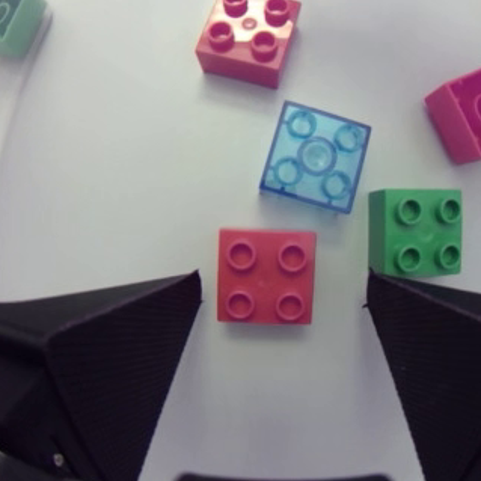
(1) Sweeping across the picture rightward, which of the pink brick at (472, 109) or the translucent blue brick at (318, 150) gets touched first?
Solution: the translucent blue brick
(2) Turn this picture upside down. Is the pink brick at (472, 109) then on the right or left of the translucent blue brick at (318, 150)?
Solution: left
